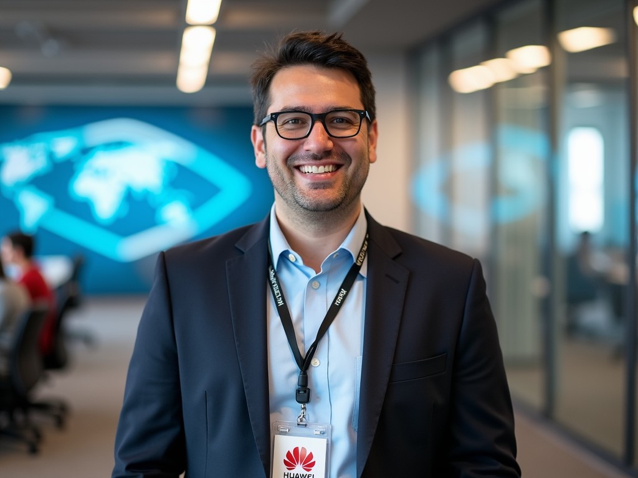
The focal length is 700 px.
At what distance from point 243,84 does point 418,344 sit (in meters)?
8.78

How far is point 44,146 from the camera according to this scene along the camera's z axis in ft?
39.9

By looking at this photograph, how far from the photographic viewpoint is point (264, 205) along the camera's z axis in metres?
13.2

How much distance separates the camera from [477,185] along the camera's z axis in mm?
6141

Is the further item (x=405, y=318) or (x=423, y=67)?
(x=423, y=67)

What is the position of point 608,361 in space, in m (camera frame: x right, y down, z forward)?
(1.74, 0.74, 4.20)

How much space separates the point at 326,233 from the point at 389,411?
43 cm

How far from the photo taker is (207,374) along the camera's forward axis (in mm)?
1462

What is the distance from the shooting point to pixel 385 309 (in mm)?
1512

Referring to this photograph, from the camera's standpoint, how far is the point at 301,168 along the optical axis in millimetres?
1527

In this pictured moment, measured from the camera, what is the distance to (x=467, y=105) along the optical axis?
20.6 feet

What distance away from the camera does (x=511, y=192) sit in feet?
18.0

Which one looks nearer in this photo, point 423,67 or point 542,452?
point 542,452

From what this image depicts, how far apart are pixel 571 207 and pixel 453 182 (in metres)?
2.13

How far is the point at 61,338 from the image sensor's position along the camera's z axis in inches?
212

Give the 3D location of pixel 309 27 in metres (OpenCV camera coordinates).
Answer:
(-0.09, -2.05, 6.76)

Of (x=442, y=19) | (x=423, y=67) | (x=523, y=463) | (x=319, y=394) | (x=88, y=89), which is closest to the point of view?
(x=319, y=394)

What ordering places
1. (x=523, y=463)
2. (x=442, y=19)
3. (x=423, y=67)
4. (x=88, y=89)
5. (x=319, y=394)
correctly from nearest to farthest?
(x=319, y=394) → (x=523, y=463) → (x=442, y=19) → (x=423, y=67) → (x=88, y=89)

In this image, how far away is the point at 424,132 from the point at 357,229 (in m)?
6.03

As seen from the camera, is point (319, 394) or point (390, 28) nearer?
point (319, 394)

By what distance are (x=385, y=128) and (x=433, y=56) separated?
3.12 feet

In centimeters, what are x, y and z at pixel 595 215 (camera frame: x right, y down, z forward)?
(172, -15, 433)

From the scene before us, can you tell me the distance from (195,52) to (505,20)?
305 cm
